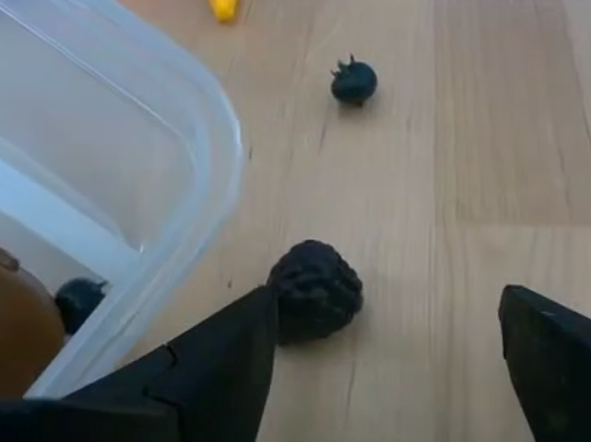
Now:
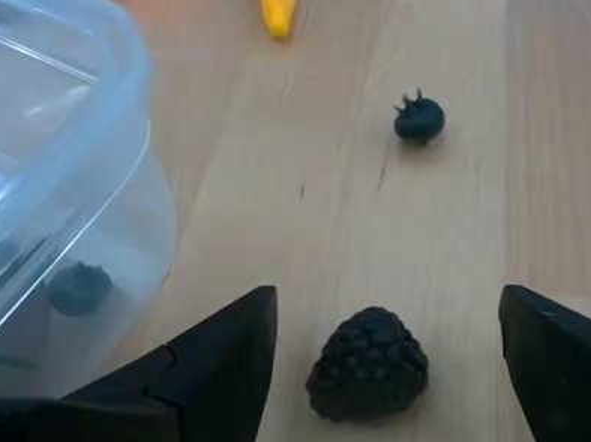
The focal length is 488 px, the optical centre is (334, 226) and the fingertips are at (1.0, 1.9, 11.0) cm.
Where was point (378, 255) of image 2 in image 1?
[321, 201]
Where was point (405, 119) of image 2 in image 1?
[340, 81]
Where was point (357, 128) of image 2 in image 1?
[299, 94]
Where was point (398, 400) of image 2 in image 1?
[336, 320]
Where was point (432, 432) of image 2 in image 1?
[371, 348]
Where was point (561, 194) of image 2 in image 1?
[484, 138]
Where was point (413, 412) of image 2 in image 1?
[352, 330]
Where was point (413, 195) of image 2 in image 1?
[351, 148]
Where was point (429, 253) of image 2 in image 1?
[366, 196]
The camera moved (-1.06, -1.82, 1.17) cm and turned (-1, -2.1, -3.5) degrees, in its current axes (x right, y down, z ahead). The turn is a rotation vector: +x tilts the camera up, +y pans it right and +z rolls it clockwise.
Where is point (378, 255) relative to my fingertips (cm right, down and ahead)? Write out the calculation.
In image 1: (321, 201)
Lens distortion: small
Corrected for the turn = (321, 201) rotated by (1, 2.1, 3.5) degrees = (341, 192)
Parallax in y = 192 - 255 = -63 px
Pixels from centre = 192 - 226 = -34 px
Depth = (focal length * move down - pixels from centre * move ahead) / parallax = (488 * (-1.82) - (-34) * 1.17) / (-63) = (-888.16 - (-39.78)) / (-63) = -848.38 / (-63) = 13.5 cm
Right of the camera = (x - centre x) * depth / focal length = (378 - 334) * 13.5 / 488 = 1.2 cm
Down from the camera = (y - centre y) * depth / focal length = (255 - 226) * 13.5 / 488 = 0.8 cm
Offset = (right, down, depth) - fingertips = (1.2, 0.8, 13.5) - (1.0, 1.9, 11.0) = (0.2, -1.1, 2.5) cm
If I closed now, would that point be between the fingertips? no
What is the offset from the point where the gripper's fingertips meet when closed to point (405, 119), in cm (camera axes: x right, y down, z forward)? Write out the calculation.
In image 1: (340, 81)
Lens distortion: small
Corrected for the turn = (340, 81) rotated by (1, 2.1, 3.5) degrees = (367, 73)
Parallax in y = 73 - 119 = -46 px
Pixels from centre = 73 - 226 = -153 px
Depth = (focal length * move down - pixels from centre * move ahead) / parallax = (488 * (-1.82) - (-153) * 1.17) / (-46) = (-888.16 - (-179.01)) / (-46) = -709.15 / (-46) = 15.4 cm
Right of the camera = (x - centre x) * depth / focal length = (405 - 334) * 15.4 / 488 = 2.2 cm
Down from the camera = (y - centre y) * depth / focal length = (119 - 226) * 15.4 / 488 = -3.4 cm
Offset = (right, down, depth) - fingertips = (2.2, -3.4, 15.4) - (1.0, 1.9, 11.0) = (1.2, -5.3, 4.4) cm
If I closed now, would that point be between the fingertips? no
